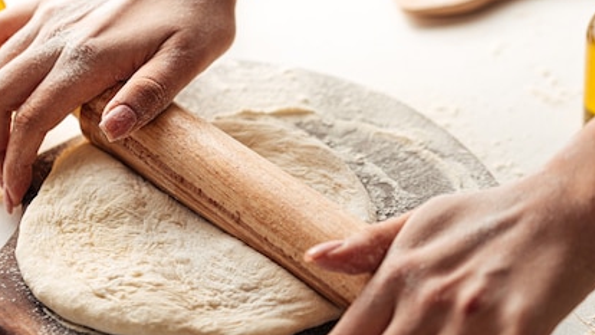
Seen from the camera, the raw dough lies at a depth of 850 mm.
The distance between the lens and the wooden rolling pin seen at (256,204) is 838 mm.
